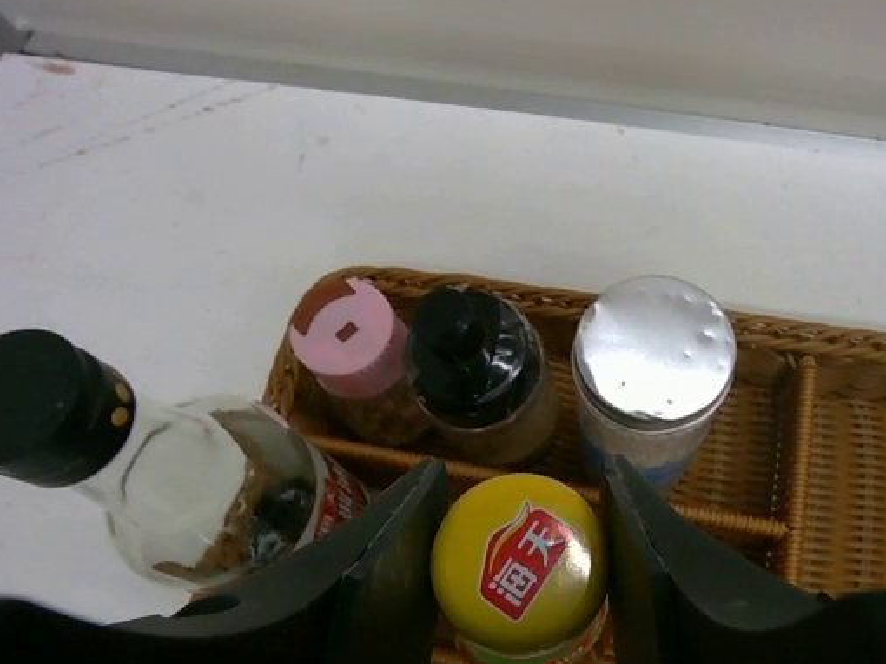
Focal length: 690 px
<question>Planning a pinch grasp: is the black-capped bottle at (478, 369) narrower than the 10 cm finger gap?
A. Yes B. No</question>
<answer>A. Yes</answer>
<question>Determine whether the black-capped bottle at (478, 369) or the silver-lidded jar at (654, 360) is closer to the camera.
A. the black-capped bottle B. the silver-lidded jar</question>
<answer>B. the silver-lidded jar</answer>
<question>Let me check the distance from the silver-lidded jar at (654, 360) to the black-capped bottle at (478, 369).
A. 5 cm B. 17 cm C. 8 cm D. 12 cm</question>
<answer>C. 8 cm</answer>
